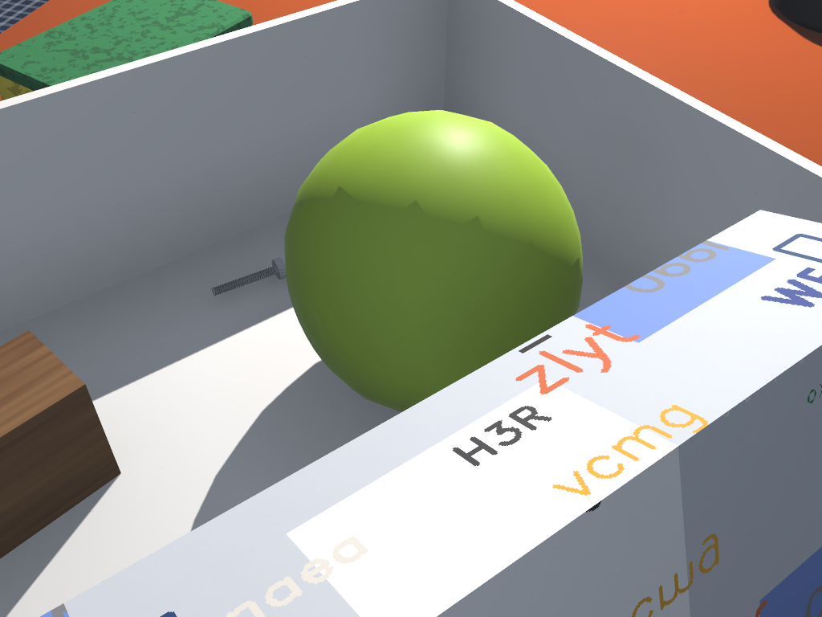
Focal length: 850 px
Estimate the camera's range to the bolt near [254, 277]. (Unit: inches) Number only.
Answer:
11.1
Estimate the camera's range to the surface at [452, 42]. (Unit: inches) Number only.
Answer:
12.2
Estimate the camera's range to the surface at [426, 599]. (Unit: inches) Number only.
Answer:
4.3
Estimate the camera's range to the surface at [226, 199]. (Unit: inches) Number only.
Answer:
11.5
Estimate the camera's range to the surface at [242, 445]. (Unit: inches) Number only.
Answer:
9.4
